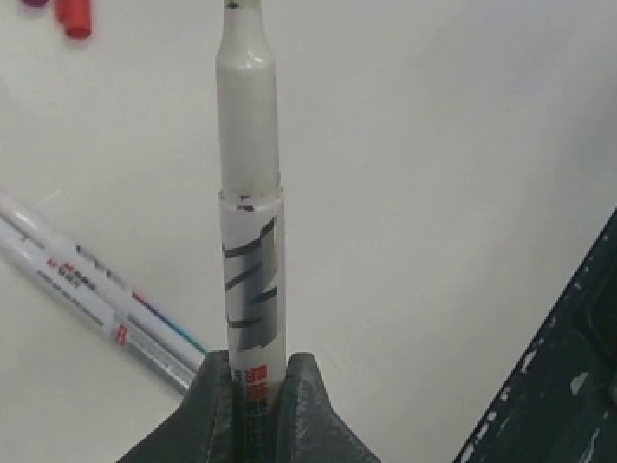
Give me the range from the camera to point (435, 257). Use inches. 14.1
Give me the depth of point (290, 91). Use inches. 13.1
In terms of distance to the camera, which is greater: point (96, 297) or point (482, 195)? point (482, 195)
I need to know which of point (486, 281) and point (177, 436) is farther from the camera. point (486, 281)
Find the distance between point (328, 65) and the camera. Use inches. 13.8
